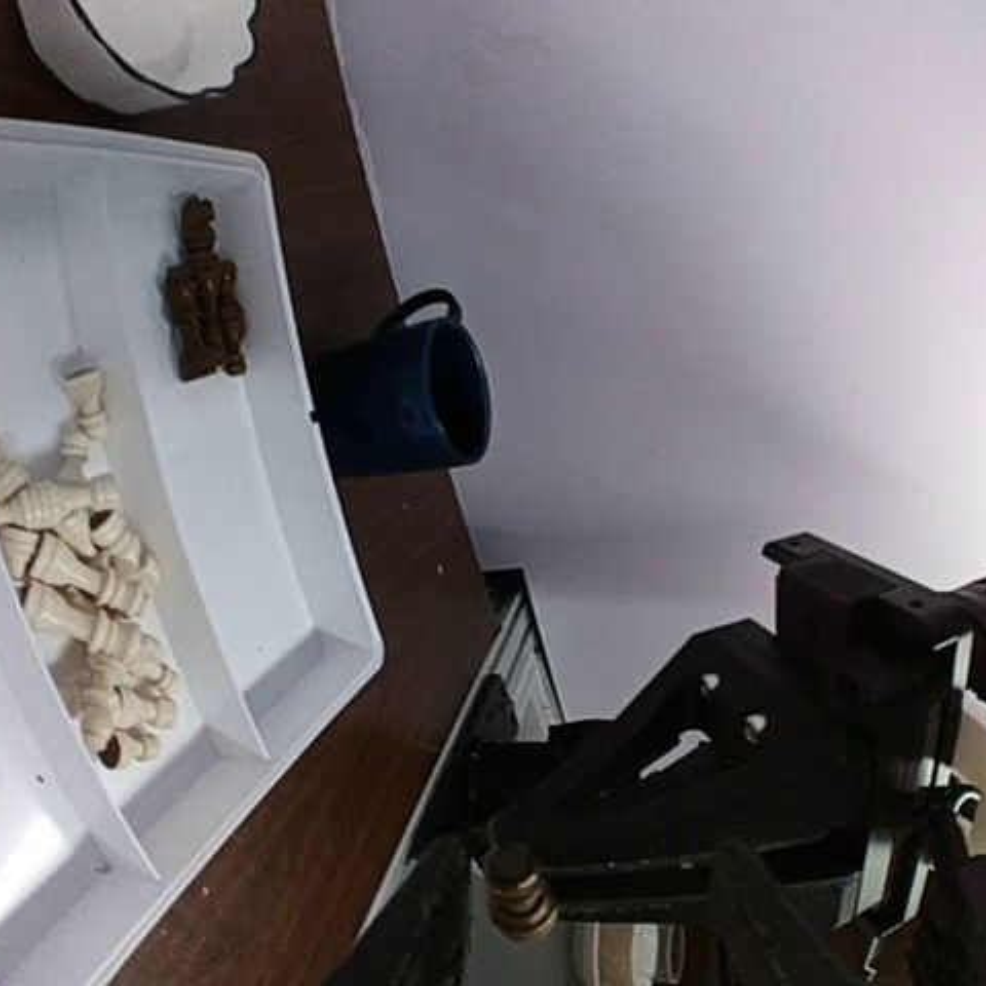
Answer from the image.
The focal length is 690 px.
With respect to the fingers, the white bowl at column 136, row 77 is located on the left.
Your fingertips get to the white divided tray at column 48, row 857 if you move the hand 193 mm to the left, 97 mm down and 43 mm forward.
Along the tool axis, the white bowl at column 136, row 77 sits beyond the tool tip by 190 mm.
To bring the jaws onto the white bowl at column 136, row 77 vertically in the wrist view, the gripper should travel 164 mm up.
